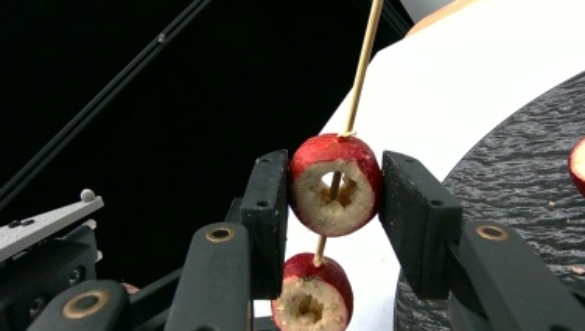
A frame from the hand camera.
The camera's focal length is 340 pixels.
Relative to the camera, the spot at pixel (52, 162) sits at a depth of 1041 mm.
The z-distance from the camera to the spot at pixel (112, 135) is 1125 mm.
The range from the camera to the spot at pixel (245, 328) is 47 mm.
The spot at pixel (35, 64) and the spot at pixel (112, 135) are 294 mm apart.
